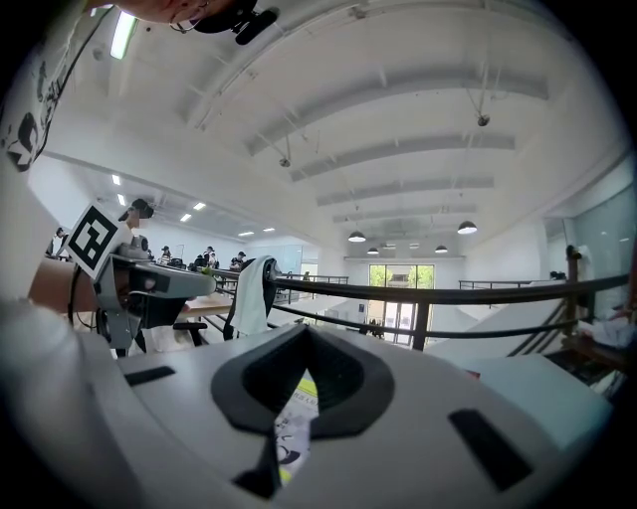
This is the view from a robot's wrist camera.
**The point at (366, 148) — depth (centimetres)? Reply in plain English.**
The point at (366, 148) lies at roughly 290.1 cm from the camera.

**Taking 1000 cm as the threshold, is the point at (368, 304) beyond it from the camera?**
no

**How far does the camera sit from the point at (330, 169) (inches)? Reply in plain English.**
From where the picture was taken, the point at (330, 169) is about 136.1 in away.

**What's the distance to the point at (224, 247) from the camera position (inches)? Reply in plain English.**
In camera coordinates, the point at (224, 247) has a depth of 222.8 in.

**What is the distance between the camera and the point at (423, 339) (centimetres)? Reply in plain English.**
The distance from the camera to the point at (423, 339) is 60.1 cm.

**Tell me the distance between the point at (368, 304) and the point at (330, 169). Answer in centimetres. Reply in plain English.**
The distance separating the point at (368, 304) and the point at (330, 169) is roughly 576.8 cm.

